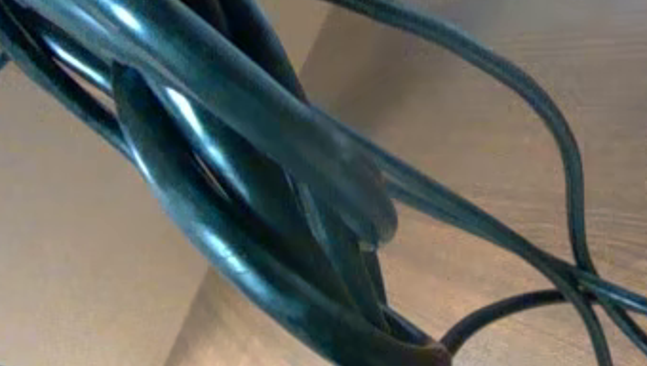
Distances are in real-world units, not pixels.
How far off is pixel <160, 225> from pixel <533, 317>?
around 71 cm
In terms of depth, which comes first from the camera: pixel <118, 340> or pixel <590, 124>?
pixel <590, 124>
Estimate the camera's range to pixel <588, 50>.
around 53 cm
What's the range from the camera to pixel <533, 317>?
around 46 cm
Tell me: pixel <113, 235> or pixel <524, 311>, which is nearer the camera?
pixel <524, 311>
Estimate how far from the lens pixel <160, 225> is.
around 102 cm
